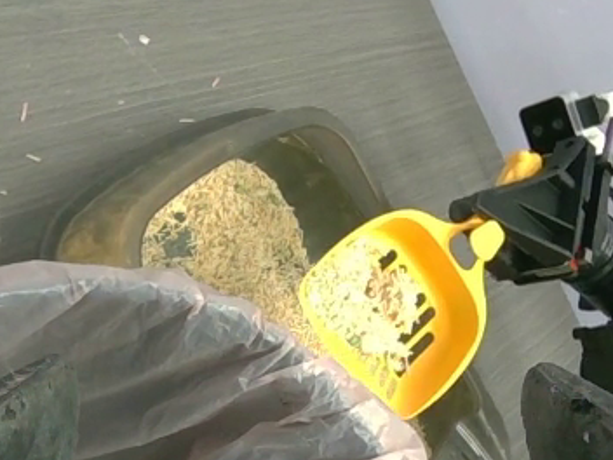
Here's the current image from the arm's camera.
From the camera, how far is the spot at 162,422?
Answer: 252 mm.
Please compute the straight-line distance between the spot at 239,251 and the spot at 215,399.
Answer: 310 mm.
Measure the spot at 340,262 to the spot at 162,422, straight line.
Answer: 185 mm.
Tell which is farther away: the spot at 215,399 or the spot at 79,248.
Answer: The spot at 79,248.
Calculate the distance from the spot at 82,161 to the spot at 79,248.
Answer: 122 mm.
Is the gap between the camera and the spot at 82,161 smaller than 1000 mm?
Answer: Yes.
depth from camera for the spot at 434,434
Answer: 576 mm.
What's the distance to the spot at 340,262 from the camera position?
Answer: 418 mm.
